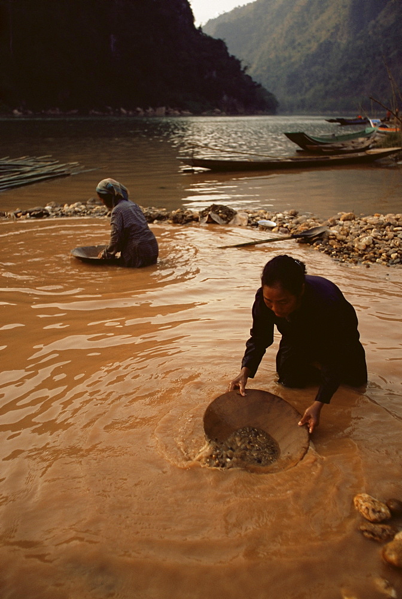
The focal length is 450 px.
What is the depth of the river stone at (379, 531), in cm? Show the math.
Opposite edges: (358, 527), (396, 532)
True span ≈ 14.5 cm
Apparent span = √((396 - 358)² + (532 - 527)²) = 38 px
Depth = focal length × true span / apparent span = 450 × 14.5 / 38 = 171.7 cm
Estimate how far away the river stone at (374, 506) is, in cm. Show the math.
Opposite edges: (353, 498), (390, 518)
True span ≈ 16.7 cm
Apparent span = √((390 - 353)² + (518 - 498)²) = 42 px
Depth = focal length × true span / apparent span = 450 × 16.7 / 42 = 178.9 cm
